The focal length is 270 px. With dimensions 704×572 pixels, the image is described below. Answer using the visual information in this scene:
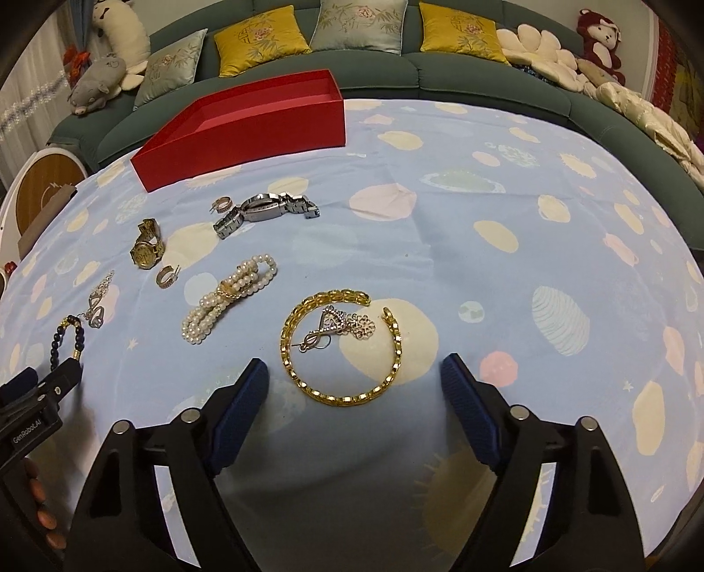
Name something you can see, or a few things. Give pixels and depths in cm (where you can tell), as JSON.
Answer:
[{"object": "desk", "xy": [506, 228], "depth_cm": 16.8}, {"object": "red box", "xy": [247, 127], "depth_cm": 21.2}, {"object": "pearl bracelet", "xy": [229, 301]}, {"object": "silver flower earring", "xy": [341, 328], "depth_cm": 13.0}]

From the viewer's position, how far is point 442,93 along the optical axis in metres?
0.709

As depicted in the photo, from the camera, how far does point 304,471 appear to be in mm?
92

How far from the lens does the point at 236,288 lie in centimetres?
13.8

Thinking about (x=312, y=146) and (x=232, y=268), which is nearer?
(x=232, y=268)

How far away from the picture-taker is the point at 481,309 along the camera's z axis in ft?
0.436

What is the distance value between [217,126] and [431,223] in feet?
0.704

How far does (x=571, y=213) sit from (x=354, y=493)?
0.265 metres

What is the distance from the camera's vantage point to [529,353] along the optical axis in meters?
0.115

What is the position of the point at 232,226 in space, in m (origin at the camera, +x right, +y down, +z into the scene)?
(-0.086, -0.043, 0.180)

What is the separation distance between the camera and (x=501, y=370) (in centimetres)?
11.2

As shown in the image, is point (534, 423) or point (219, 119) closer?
point (534, 423)

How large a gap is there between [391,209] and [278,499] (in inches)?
7.20

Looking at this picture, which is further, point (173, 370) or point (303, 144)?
point (303, 144)

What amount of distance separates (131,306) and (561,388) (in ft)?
0.896

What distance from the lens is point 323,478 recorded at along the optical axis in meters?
0.090

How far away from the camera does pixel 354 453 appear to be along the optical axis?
0.316 feet

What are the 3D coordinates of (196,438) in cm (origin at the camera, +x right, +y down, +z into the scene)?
(-4.6, 4.5, 6.1)
